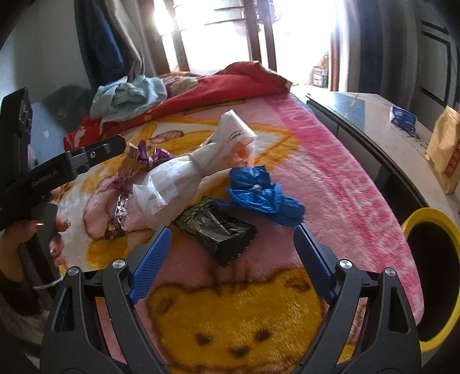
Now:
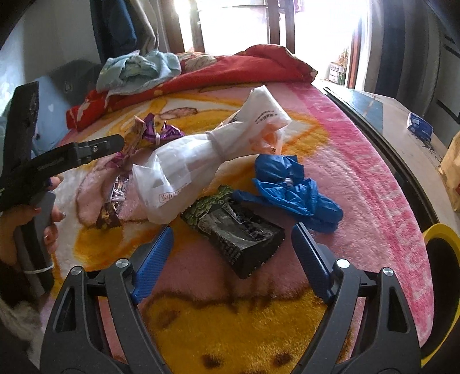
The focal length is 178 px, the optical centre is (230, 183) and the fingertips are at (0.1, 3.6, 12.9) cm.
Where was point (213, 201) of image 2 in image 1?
[196, 209]
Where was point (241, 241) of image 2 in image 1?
[218, 237]
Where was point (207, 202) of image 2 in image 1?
[192, 209]
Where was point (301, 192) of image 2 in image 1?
[266, 195]
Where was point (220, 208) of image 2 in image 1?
[202, 213]
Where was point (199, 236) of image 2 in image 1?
[188, 237]
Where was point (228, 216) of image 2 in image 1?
[208, 219]
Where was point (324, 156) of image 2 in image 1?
[294, 162]
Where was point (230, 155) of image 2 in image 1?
[208, 171]
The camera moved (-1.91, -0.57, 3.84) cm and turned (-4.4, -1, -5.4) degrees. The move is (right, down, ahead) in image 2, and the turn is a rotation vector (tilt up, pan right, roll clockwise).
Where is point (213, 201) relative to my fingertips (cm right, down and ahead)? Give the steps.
Match in image 1: (196, 209)
Lens distortion: small
Without the rotation = (196, 209) rotated by (4.4, 1, 5.4) degrees = (198, 192)
Shift in x = 198 - 213 = -15 px
Pixels from centre = 198 - 230 = -32 px
Depth = (focal length · move right - pixels from centre · move ahead) / shift = (178 · (-1.91) - (-32) · 3.84) / (-15) = (-339.98 - (-122.88)) / (-15) = -217.1 / (-15) = 14.5 cm
Right of the camera = (x - centre x) · depth / focal length = (213 - 230) · 14.5 / 178 = -1.4 cm
Down from the camera = (y - centre y) · depth / focal length = (201 - 183) · 14.5 / 178 = 1.5 cm
From the fingertips = (right, down, depth) - fingertips = (-1.4, 1.5, 14.5) - (0.1, 3.6, 12.9) = (-1.5, -2.1, 1.6) cm
If I closed now, would that point be between the fingertips? no
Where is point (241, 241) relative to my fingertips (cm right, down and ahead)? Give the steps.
Match in image 1: (218, 237)
Lens distortion: small
Without the rotation = (218, 237) rotated by (4.4, 1, 5.4) degrees = (217, 221)
Shift in x = 217 - 241 = -24 px
Pixels from centre = 217 - 230 = -13 px
Depth = (focal length · move right - pixels from centre · move ahead) / shift = (178 · (-1.91) - (-13) · 3.84) / (-24) = (-339.98 - (-49.92)) / (-24) = -290.06 / (-24) = 12.1 cm
Right of the camera ≈ 0.8 cm
Down from the camera ≈ 4.1 cm
From the fingertips = (right, down, depth) - fingertips = (0.8, 4.1, 12.1) - (0.1, 3.6, 12.9) = (0.7, 0.5, -0.8) cm
If I closed now, would that point be between the fingertips? yes
